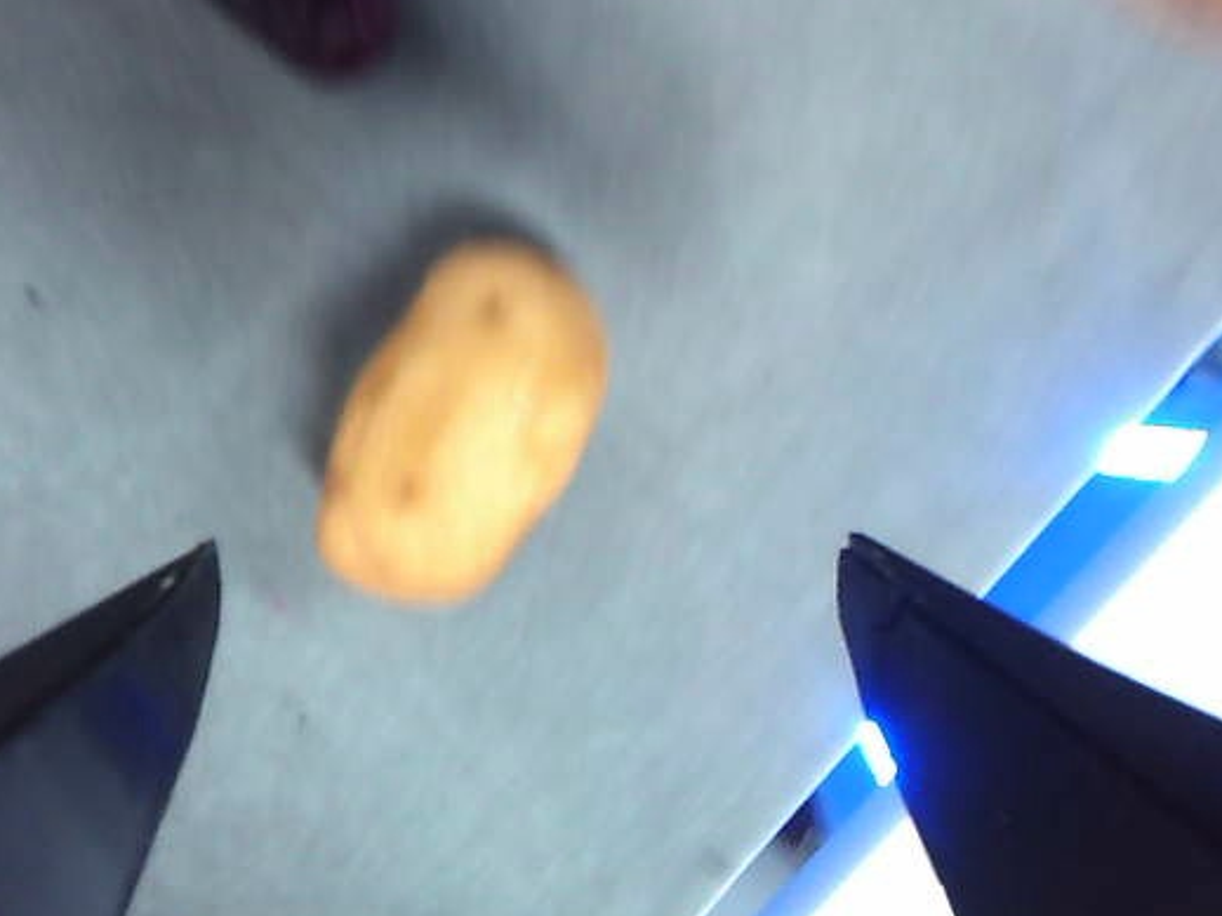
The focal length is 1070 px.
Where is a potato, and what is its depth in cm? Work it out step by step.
Location: (462, 420)
Edges: (354, 586), (570, 274)
Apparent size = √((570 - 354)² + (586 - 274)²) = 379 px
Actual size ≈ 9.2 cm
Distance = focal length · actual size / apparent size = 1070 · 9.2 / 379 = 26.0 cm
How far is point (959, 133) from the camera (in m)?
0.290
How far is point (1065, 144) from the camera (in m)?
0.289
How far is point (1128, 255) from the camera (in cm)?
28.9
